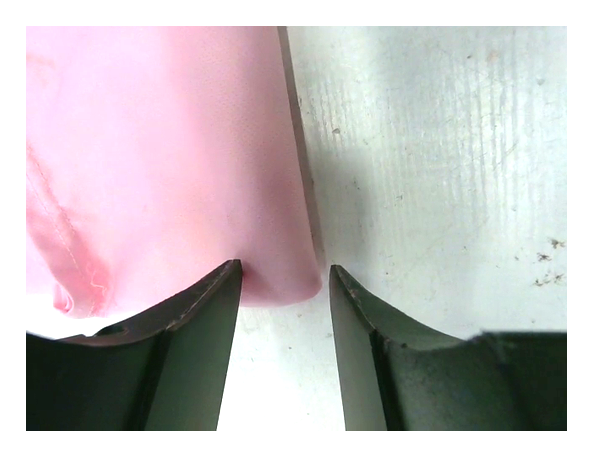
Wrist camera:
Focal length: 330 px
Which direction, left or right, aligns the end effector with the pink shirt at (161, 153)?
Left, judging by the image.
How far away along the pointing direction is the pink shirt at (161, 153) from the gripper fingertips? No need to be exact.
About 4 cm, forward only.
